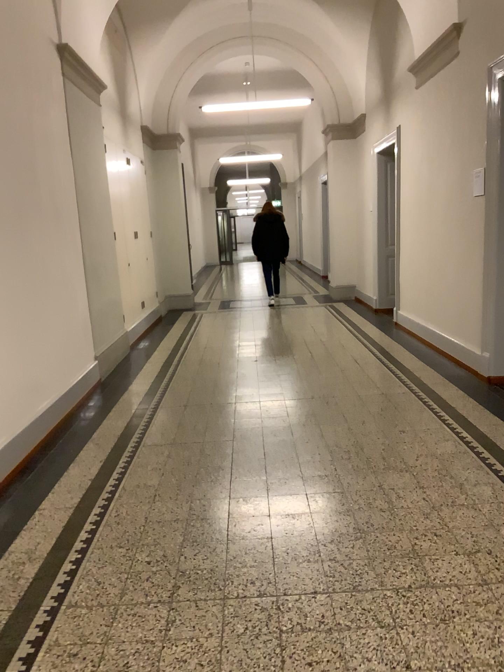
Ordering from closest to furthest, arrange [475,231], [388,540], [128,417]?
1. [388,540]
2. [128,417]
3. [475,231]

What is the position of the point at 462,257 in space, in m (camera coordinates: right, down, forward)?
(1.88, -0.64, 4.98)

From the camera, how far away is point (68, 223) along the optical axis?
4.80 metres

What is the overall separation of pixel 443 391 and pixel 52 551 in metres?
3.05

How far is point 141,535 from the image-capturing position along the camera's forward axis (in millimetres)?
2598

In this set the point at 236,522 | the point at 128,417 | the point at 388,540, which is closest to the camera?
the point at 388,540

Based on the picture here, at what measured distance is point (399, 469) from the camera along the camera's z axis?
3080 mm

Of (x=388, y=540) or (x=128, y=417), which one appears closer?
(x=388, y=540)

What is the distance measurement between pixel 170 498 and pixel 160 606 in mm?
871

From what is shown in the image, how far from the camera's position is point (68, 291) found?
468cm

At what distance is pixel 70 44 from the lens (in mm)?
4996

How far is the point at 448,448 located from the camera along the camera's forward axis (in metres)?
3.31

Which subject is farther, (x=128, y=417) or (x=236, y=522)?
(x=128, y=417)

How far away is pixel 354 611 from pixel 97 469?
1840mm

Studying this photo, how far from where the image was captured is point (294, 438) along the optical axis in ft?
11.9

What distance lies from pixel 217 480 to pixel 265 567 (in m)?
0.86

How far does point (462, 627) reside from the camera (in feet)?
6.22

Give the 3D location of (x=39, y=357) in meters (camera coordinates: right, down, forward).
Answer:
(-1.49, 0.20, 3.94)

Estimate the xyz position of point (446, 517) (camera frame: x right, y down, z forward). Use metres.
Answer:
(0.91, 0.87, 2.59)

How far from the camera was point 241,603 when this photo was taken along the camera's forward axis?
2.08 m

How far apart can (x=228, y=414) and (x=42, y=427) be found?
1303 mm

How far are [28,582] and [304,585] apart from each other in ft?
3.63
